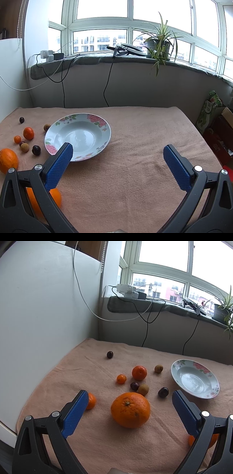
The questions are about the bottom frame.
Set the gripper width for the mandarin at (139, 373): how wide is it?
roughly 42mm
In the actual world, the pink towel at (100, 442) is how far from the mandarin at (139, 373)?
roughly 196mm
Which is nearest the camera out of the large orange at (130, 409) and the mandarin at (139, 373)?
the large orange
How far from the camera would you say the power strip at (127, 290) is?
roughly 490mm
What depth does the camera see the pink towel at (100, 442) at?
roughly 152mm
